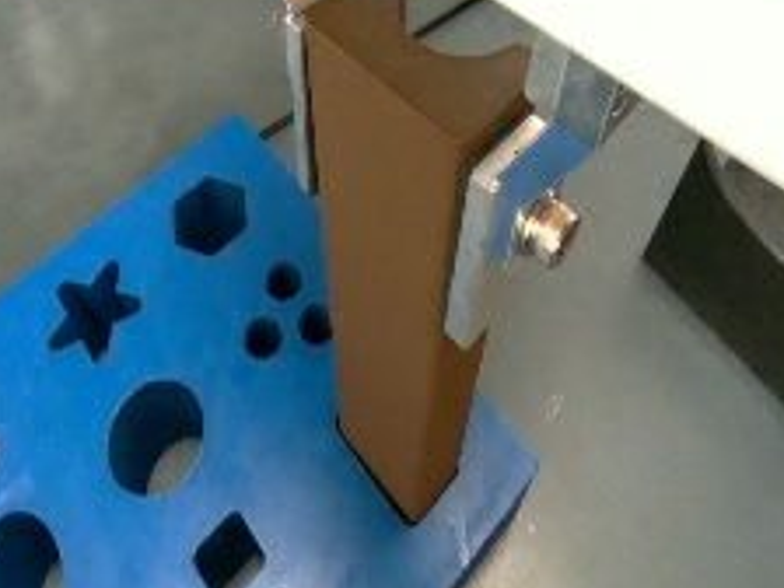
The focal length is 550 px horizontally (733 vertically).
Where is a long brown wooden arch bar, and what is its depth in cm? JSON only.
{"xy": [400, 127], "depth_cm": 11.7}
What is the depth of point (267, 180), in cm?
30.4
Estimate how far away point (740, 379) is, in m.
0.305
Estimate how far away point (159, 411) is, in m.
0.273
